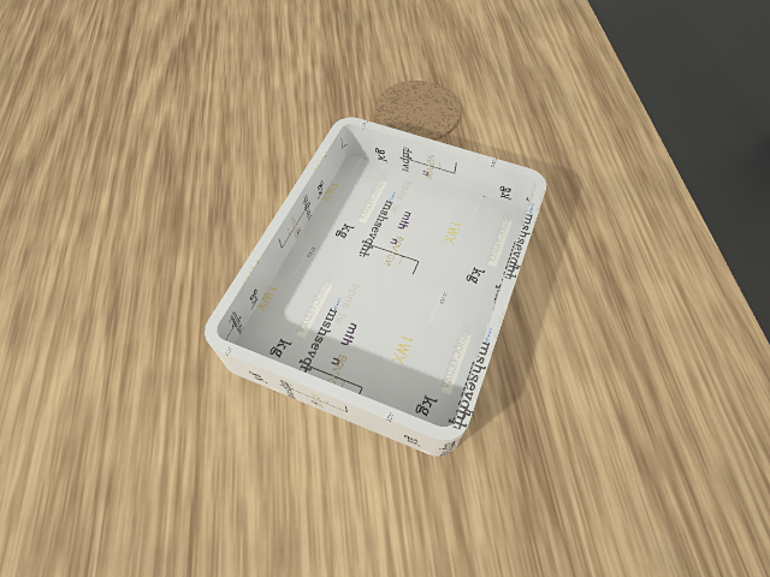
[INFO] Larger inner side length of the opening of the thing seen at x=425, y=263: 9 inches
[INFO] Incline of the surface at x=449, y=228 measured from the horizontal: 0 deg
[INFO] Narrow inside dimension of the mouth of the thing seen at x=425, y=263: 7 inches
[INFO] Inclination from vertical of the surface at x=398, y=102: 90 deg
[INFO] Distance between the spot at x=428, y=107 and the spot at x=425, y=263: 8 inches
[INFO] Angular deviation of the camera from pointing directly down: 29 deg
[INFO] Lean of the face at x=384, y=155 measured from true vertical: 0 deg
